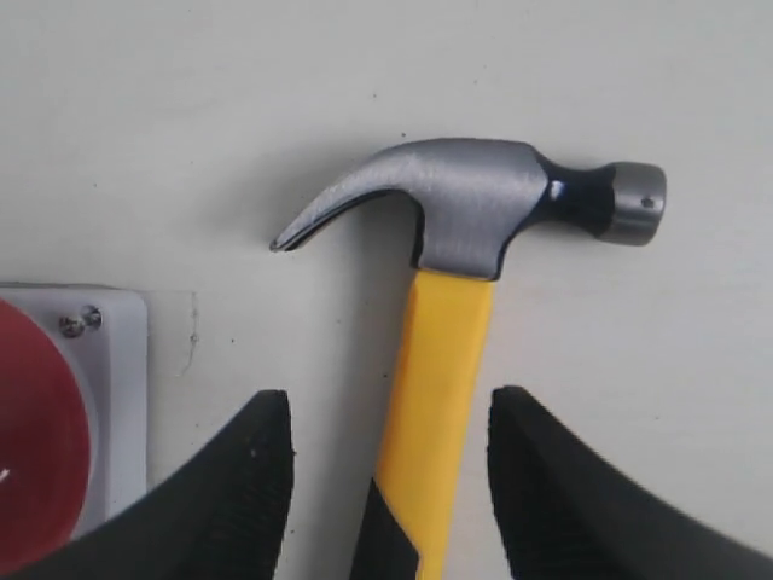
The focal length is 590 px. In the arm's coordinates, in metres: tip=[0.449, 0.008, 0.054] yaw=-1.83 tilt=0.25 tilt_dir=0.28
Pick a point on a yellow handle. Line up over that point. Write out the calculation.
Yellow handle: at (441, 364)
Spot straight below the gripper: (411, 354)
Offset right in the picture ≈ 0.009 m
Offset up in the picture ≈ -0.003 m
Picture right, in the arm's axes = (cos(yaw), sin(yaw)) = (cos(-1.83), sin(-1.83)) = (-0.256, -0.967)
Picture up, in the arm's axes = (-sin(yaw), cos(yaw)) = (0.967, -0.256)
Move = offset right · picture right + offset up · picture up = 0.009 · (-0.256, -0.967) + (-0.003) · (0.967, -0.256) = (-0.005, -0.008) m
Goal = tip + move = (0.449, 0.008) + (-0.005, -0.008) = (0.444, 0.000) m
Distance to move = √((-0.005)² + (-0.008)²) = 0.009 m
Lined up before moving (within 0.02 m)? 0.009 < 0.02, so yes
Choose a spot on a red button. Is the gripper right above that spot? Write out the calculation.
Red button: at (36, 412)
Spot straight below the gripper: (411, 354)
Offset right in the picture ≈ -0.101 m
Offset up in the picture ≈ -0.016 m
Picture right, in the arm's axes = (cos(yaw), sin(yaw)) = (cos(-1.83), sin(-1.83)) = (-0.256, -0.967)
Picture up, in the arm's axes = (-sin(yaw), cos(yaw)) = (0.967, -0.256)
Move = offset right · picture right + offset up · picture up = -0.101 · (-0.256, -0.967) + (-0.016) · (0.967, -0.256) = (0.010, 0.102) m
Goal = tip + move = (0.449, 0.008) + (0.010, 0.102) = (0.459, 0.110) m
Distance to move = √(0.010² + 0.102²) = 0.102 m
Lined up (within 0.02 m)? 0.102 ≥ 0.02, so no
